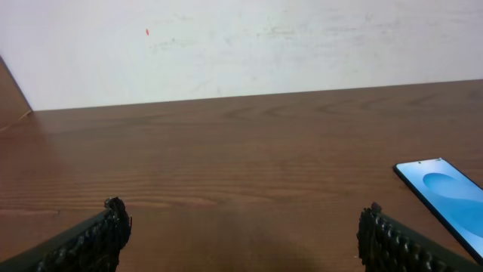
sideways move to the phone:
right 10.0 inches
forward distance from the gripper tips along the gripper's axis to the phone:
6.8 inches
